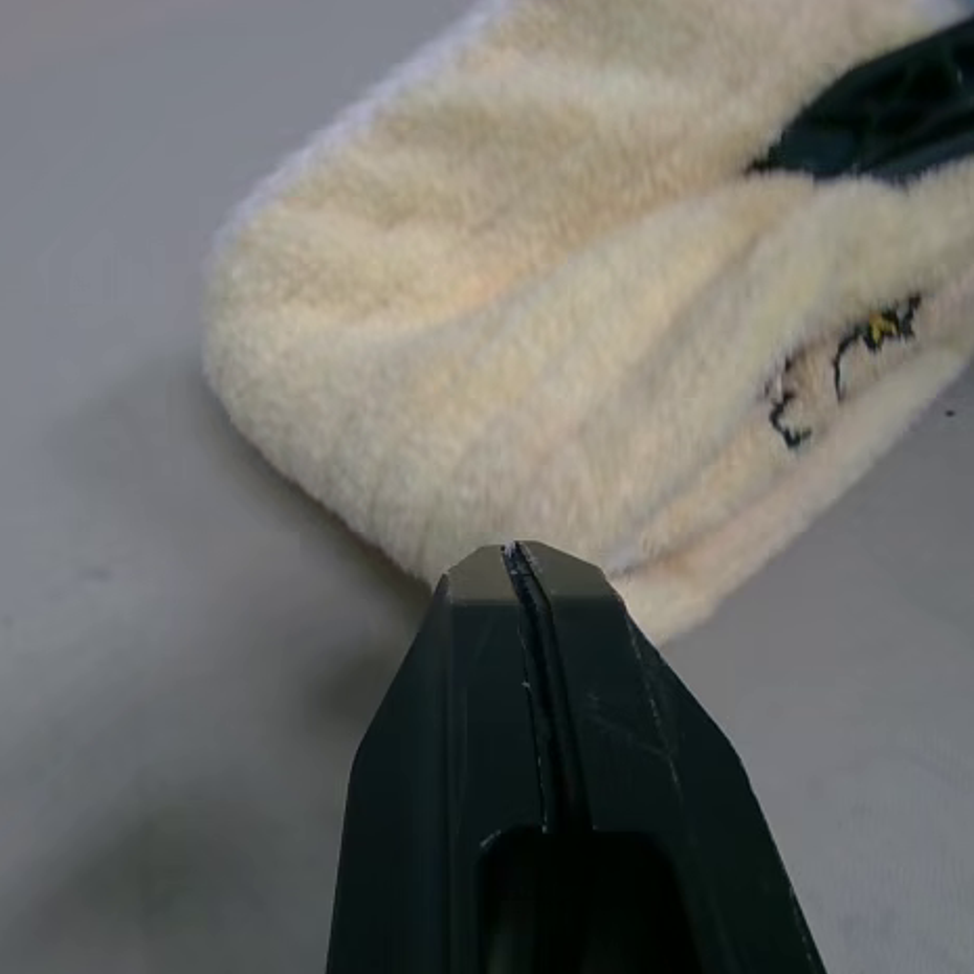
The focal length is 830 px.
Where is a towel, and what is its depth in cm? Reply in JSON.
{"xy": [520, 311], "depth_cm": 13.2}
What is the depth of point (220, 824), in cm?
13.2
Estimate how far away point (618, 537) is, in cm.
12.1
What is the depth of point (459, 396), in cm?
12.7
